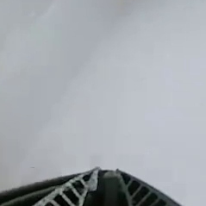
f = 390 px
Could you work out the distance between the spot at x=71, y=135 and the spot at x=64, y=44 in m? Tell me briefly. Somewhere around 0.37 meters.
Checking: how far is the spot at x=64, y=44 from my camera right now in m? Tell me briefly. About 1.38 meters.
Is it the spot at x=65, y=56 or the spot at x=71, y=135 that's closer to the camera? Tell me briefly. The spot at x=71, y=135, it seems.
